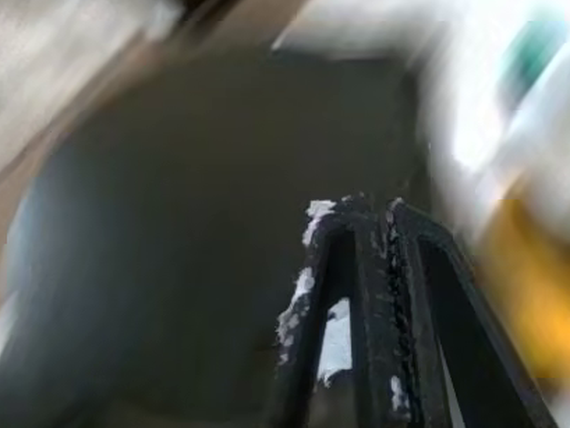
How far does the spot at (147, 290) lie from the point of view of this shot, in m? 0.215 metres.
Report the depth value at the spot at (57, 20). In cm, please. 208.5 centimetres.
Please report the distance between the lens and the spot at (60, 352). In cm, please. 21.7 centimetres.
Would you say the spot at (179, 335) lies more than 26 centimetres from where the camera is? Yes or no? No.
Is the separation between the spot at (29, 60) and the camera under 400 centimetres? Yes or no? Yes.
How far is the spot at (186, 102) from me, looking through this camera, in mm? 241 millimetres.
